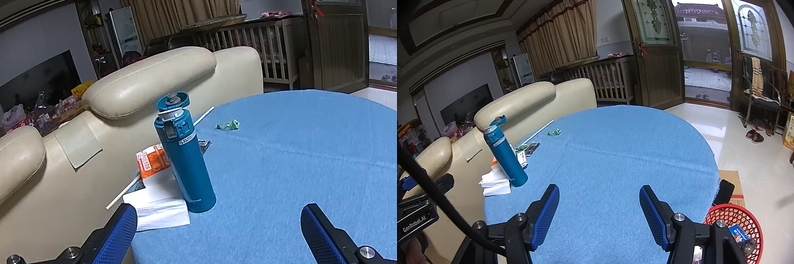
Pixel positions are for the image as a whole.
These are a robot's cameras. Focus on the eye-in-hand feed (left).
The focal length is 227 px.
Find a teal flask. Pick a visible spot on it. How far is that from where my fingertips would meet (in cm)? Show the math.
Where the fingertips would meet: at (216, 203), depth ≈ 13.1 cm
Teal flask: at (186, 157), depth ≈ 38.3 cm
Ahead = object depth − fingertip depth = 38.3 − 13.1 = 25.2 cm
Right of the fingertips ≈ -5.3 cm
Down from the fingertips ≈ -1.3 cm
Straight-line distance = √(ahead² + right² + down²) = √(25.2² + (-5.3)² + (-1.3)²) = 25.8 cm
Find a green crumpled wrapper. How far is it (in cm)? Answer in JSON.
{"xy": [227, 125], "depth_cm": 73.2}
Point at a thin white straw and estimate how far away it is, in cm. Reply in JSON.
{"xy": [204, 115], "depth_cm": 84.9}
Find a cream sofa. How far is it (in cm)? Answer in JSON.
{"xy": [107, 112], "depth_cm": 61.5}
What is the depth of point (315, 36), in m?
1.71
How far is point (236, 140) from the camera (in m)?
0.66
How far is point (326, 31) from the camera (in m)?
1.72
